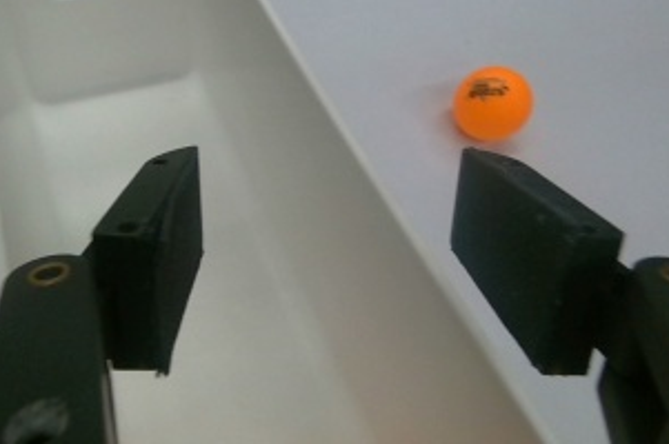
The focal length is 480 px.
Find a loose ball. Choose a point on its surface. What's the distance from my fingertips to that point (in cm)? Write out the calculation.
Where the fingertips would meet: pixel (323, 186), depth ≈ 11.2 cm
Loose ball: pixel (492, 103), depth ≈ 24.7 cm
Ahead = object depth − fingertip depth = 24.7 − 11.2 = 13.5 cm
Right of the fingertips ≈ 9.9 cm
Down from the fingertips ≈ -4.0 cm
Straight-line distance = √(ahead² + right² + down²) = √(13.5² + 9.9² + (-4.0)²) = 17.2 cm
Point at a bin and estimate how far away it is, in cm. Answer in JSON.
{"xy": [85, 34], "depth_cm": 23.1}
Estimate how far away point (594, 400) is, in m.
0.20
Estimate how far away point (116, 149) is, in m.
0.24
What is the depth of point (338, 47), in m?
0.30
